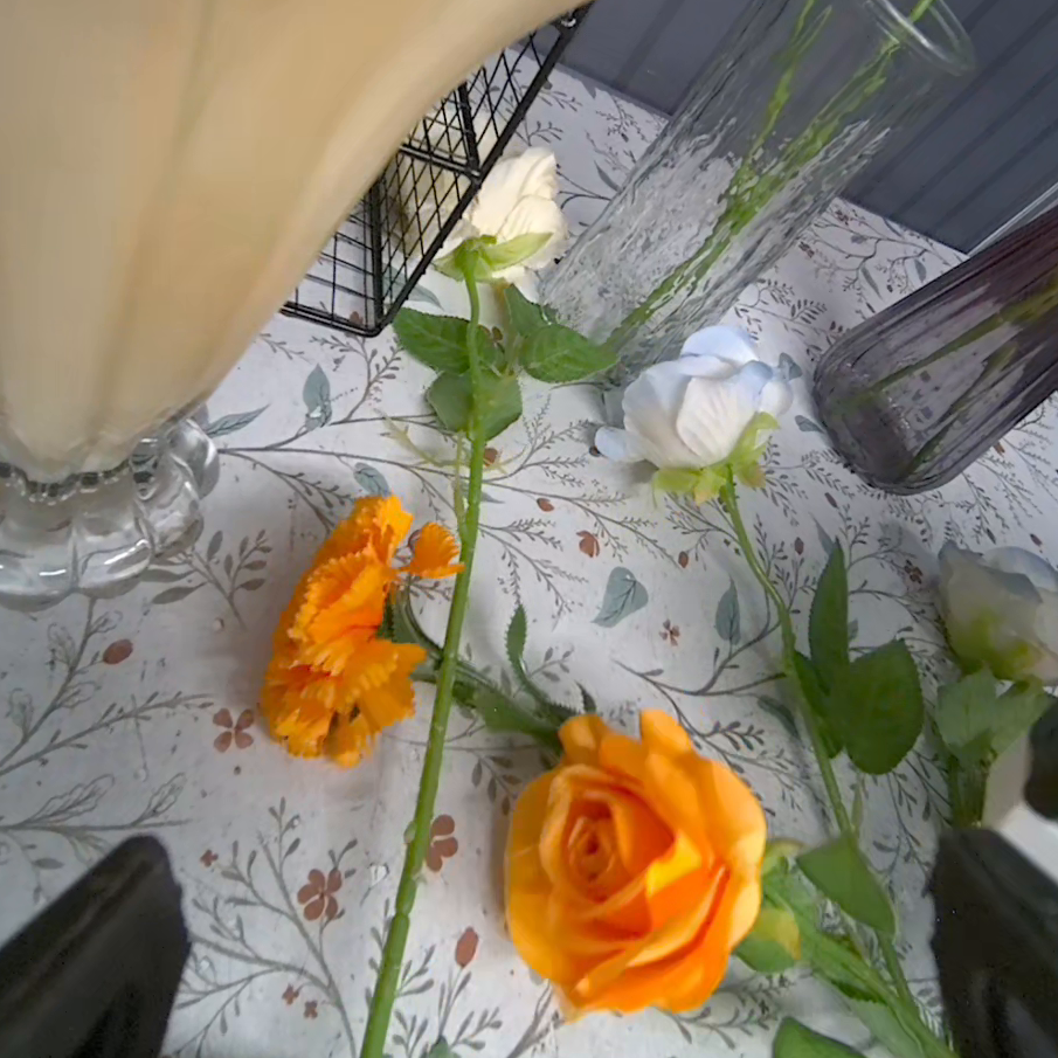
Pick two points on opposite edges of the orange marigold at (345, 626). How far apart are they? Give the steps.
True size ≈ 4.2 cm
Opposite edges: (287, 608), (423, 652)
Size in the image = √((423 − 287)² + (652 − 608)²) = 143 px
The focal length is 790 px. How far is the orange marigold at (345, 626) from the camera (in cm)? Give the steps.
Depth = focal length × true size / size in the image = 790 × 4.2 / 143 = 23.2 cm
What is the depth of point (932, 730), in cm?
38.6
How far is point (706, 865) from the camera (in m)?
0.19
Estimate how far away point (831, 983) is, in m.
0.28
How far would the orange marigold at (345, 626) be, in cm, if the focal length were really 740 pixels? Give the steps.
Depth = focal length × true size / size in the image = 740 × 4.2 / 143 = 21.7 cm
